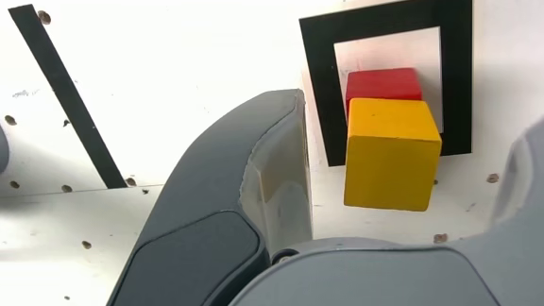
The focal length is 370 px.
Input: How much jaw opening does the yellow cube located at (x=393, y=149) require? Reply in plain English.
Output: About 1.5 inches, judging by the image.
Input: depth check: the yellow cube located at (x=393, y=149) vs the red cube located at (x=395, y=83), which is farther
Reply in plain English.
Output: The more distant is the red cube.
